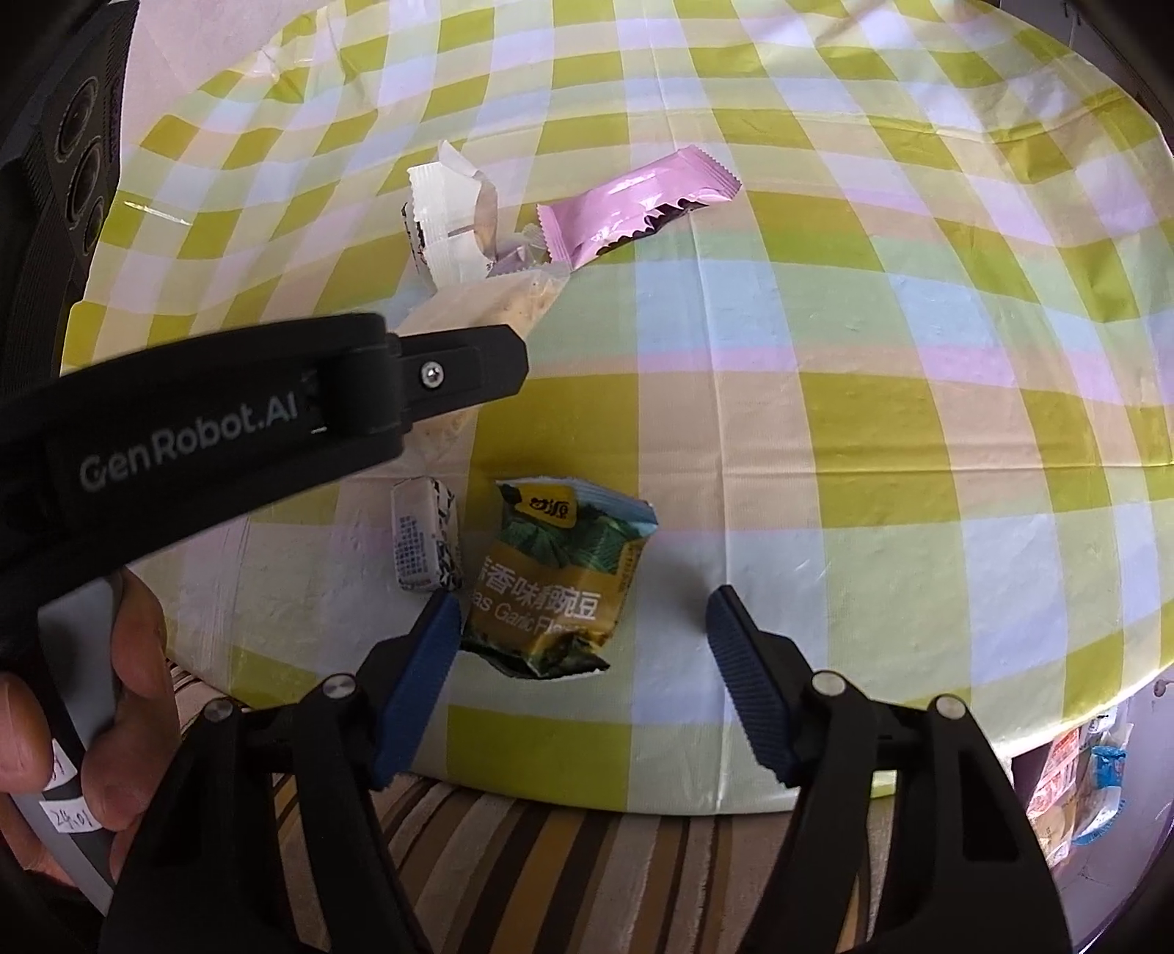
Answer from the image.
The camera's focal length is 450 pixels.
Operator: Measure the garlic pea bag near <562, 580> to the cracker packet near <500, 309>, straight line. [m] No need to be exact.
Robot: Approximately 0.08 m.
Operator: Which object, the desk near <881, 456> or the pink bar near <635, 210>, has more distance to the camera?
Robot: The pink bar.
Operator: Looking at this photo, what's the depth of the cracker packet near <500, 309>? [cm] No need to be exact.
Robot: Approximately 12 cm.
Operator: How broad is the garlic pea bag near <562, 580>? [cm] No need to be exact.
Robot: Approximately 4 cm.
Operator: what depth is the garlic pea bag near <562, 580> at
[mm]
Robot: Approximately 104 mm.
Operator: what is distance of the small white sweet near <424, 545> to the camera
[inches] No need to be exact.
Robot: Approximately 5 in.
